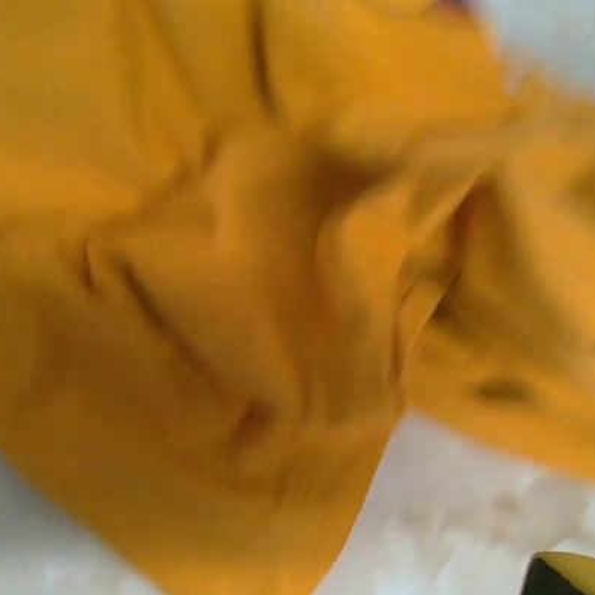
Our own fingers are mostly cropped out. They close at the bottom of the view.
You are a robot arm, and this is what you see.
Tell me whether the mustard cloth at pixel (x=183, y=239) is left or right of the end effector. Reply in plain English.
Relative to my fingers, the mustard cloth at pixel (x=183, y=239) is on my left.

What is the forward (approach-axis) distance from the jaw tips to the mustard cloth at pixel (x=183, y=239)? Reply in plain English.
Projected onto the approach axis, the distance from the fingertips to the mustard cloth at pixel (x=183, y=239) comes to 0.115 m.

